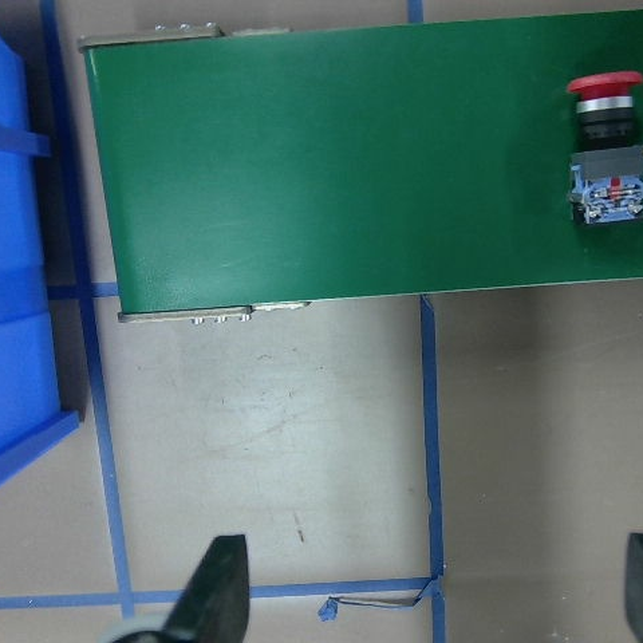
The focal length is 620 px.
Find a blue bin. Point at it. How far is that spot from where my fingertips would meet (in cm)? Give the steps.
Where the fingertips would meet: at (442, 546), depth ~ 16.0 cm
Blue bin: at (14, 418), depth ~ 38.0 cm
Ahead = object depth - fingertip depth = 38.0 - 16.0 = 22.0 cm
Right of the fingertips ~ -24.7 cm
Down from the fingertips ~ 0.2 cm
Distance = sqrt(ahead**2 + right**2 + down**2) = sqrt(22.0**2 + (-24.7)**2 + 0.2**2) = 33.1 cm
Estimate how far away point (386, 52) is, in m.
0.34
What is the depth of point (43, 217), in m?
0.42
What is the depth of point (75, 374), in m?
0.44
